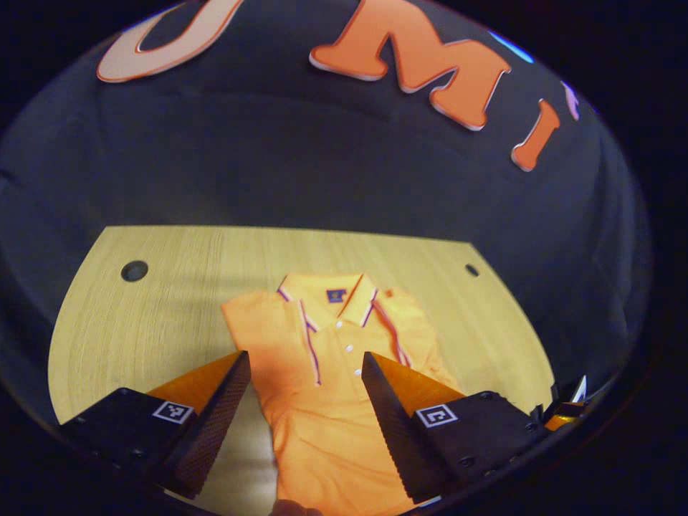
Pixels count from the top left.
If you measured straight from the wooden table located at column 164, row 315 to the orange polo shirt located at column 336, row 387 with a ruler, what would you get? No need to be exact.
27cm.
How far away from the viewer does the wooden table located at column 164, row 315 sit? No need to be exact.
25cm.
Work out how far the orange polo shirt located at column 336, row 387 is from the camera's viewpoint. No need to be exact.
26cm.
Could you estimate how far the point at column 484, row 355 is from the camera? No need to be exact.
36cm.
